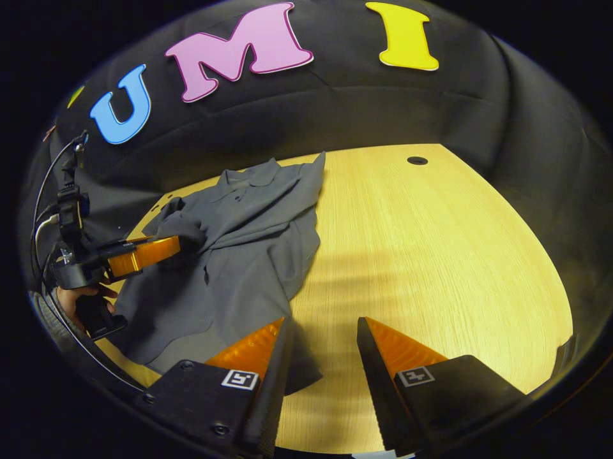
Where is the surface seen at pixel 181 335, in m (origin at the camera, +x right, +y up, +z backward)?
(-0.183, -0.170, -0.217)

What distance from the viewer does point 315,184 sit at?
0.370 m

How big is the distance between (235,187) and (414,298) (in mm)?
524

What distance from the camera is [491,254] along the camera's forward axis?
189 mm

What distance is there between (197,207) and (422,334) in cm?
60.0

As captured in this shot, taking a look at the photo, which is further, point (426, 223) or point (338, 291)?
point (426, 223)

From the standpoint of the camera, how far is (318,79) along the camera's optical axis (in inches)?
13.92

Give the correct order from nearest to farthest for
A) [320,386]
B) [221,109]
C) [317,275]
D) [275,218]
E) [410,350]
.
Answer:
[410,350] → [320,386] → [317,275] → [275,218] → [221,109]

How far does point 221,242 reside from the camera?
13.54 inches

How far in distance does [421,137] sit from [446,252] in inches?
17.65

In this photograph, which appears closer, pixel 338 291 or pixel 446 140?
pixel 338 291

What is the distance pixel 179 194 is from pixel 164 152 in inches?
8.27

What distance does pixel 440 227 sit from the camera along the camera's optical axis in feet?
0.837

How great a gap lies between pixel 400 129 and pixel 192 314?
0.660m

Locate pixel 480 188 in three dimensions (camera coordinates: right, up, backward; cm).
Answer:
(34.2, 9.7, -29.0)

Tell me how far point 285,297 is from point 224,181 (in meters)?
0.498

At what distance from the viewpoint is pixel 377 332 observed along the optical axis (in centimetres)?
11.0

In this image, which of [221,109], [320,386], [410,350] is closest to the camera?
[410,350]

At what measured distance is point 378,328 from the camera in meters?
0.115

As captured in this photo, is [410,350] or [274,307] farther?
[274,307]

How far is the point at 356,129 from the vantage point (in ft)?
1.582

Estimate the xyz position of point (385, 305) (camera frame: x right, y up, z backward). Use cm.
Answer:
(8.5, -9.4, -19.8)

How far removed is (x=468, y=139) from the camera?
411 mm
